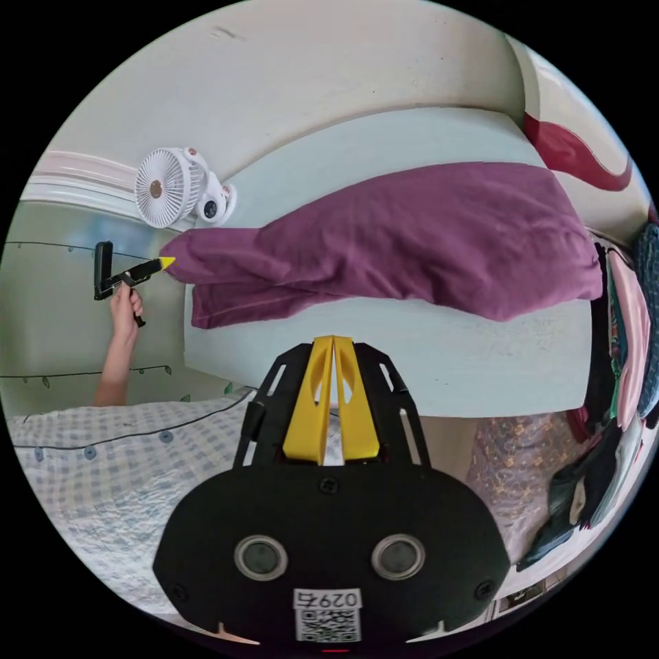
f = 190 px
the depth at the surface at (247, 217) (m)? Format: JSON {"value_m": 0.432}
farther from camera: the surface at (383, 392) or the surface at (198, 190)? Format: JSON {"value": "surface at (198, 190)"}
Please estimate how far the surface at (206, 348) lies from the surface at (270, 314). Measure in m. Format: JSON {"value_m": 0.317}
